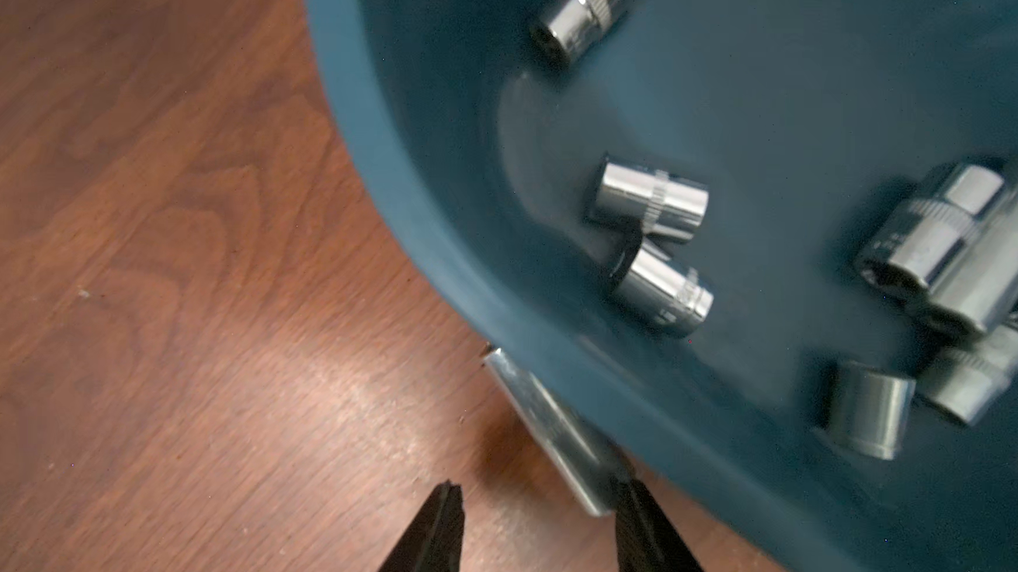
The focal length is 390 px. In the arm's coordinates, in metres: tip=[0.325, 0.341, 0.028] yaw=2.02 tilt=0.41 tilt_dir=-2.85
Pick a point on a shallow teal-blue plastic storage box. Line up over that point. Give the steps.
Shallow teal-blue plastic storage box: pixel (800, 69)
Going straight down, the gripper lands at: (545, 475)
Gap right in the picture ≈ 0.066 m
Gap up in the picture ≈ 0.103 m
Picture right, in the arm's axes = (cos(yaw), sin(yaw)) = (cos(2.02), sin(2.02)) = (-0.434, 0.901)
Picture up, in the arm's axes = (-sin(yaw), cos(yaw)) = (-0.901, -0.434)
Move = gap right × picture right + gap up × picture up = 0.066 × (-0.434, 0.901) + 0.103 × (-0.901, -0.434) = (-0.121, 0.015) m
Target = tip + move = (0.325, 0.341) + (-0.121, 0.015) = (0.204, 0.356) m
Distance to move = √((-0.121)² + 0.015²) = 0.122 m
Lined up before the move (within 0.02 m)? 0.122 ≥ 0.02, so no
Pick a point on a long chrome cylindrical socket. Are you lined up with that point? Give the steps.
Long chrome cylindrical socket: pixel (648, 198)
Going straight down, the gripper lands at: (545, 475)
Gap right in the picture ≈ 0.022 m
Gap up in the picture ≈ 0.069 m
Picture right, in the arm's axes = (cos(yaw), sin(yaw)) = (cos(2.02), sin(2.02)) = (-0.434, 0.901)
Picture up, in the arm's axes = (-sin(yaw), cos(yaw)) = (-0.901, -0.434)
Move = gap right × picture right + gap up × picture up = 0.022 × (-0.434, 0.901) + 0.069 × (-0.901, -0.434) = (-0.072, -0.010) m
Target = tip + move = (0.325, 0.341) + (-0.072, -0.010) = (0.253, 0.331) m
Distance to move = √((-0.072)² + (-0.010)²) = 0.073 m
Lined up (within 0.02 m)? 0.073 ≥ 0.02, so no
